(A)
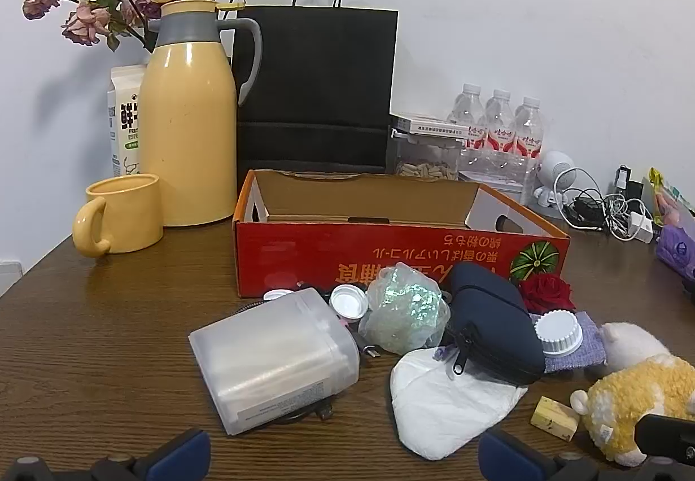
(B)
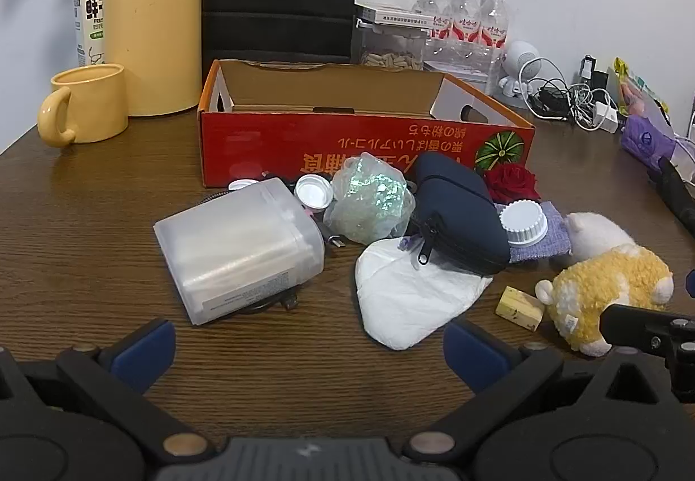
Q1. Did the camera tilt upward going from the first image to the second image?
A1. no

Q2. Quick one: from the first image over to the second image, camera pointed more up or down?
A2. down

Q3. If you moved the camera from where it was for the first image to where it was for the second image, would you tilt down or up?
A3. down

